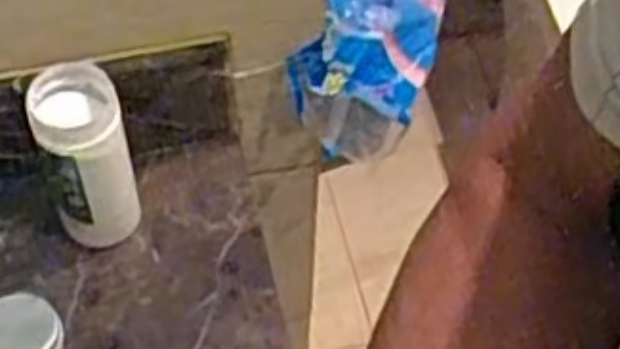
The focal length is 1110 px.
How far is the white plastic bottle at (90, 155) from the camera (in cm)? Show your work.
Opposite edges: (60, 63), (112, 247)
Physical size ≈ 13.5 cm
Size in the image = √((112 − 60)² + (247 − 63)²) = 191 px
Depth = focal length × physical size / size in the image = 1110 × 13.5 / 191 = 78.5 cm
